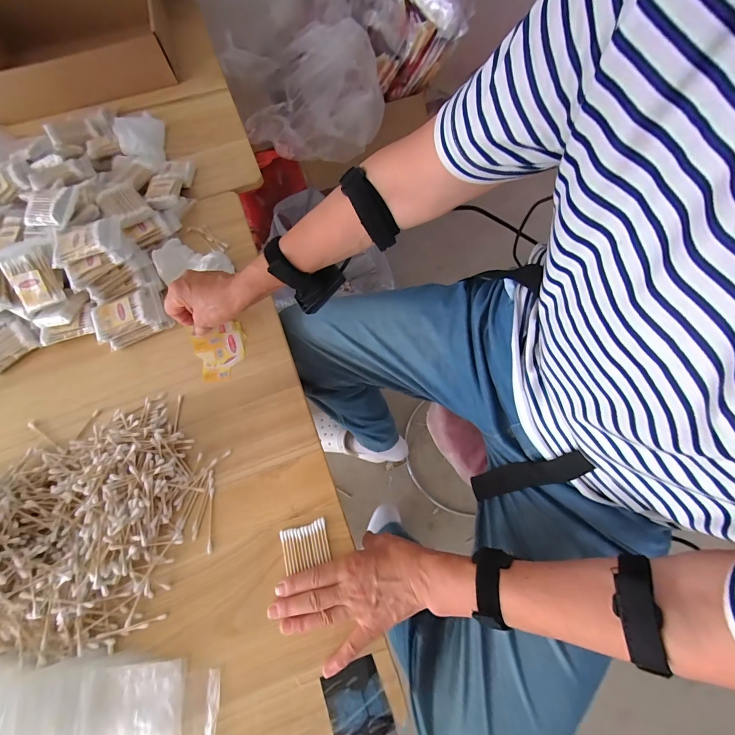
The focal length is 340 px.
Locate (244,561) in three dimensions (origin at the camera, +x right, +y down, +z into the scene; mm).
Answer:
(-146, 230, 402)

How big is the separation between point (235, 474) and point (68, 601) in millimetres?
203

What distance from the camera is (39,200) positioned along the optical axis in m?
0.499

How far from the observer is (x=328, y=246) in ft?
1.216

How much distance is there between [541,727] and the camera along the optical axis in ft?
1.072

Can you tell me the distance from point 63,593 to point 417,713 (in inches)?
16.17

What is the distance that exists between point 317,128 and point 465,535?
1069mm

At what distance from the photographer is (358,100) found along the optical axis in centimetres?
88.8

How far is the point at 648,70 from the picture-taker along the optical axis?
154 millimetres

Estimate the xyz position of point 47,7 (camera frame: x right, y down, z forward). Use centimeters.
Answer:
(-64.4, -72.5, 68.3)

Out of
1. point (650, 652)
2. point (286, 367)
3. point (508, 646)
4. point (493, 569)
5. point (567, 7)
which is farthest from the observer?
point (286, 367)

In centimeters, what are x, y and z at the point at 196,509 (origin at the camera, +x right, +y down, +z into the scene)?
(-21.2, 17.6, 42.1)

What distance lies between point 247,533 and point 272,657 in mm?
129

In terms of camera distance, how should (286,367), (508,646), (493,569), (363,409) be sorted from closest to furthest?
(493,569), (508,646), (286,367), (363,409)

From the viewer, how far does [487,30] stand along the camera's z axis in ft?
2.996

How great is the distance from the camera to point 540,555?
37.2cm

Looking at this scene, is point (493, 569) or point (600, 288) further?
point (493, 569)

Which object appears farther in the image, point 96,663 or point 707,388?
point 96,663

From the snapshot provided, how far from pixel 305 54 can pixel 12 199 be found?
670mm

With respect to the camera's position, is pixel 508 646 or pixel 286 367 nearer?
pixel 508 646

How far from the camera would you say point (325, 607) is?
1.206 feet

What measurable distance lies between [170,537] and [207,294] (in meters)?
0.295

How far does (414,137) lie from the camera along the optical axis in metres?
0.294
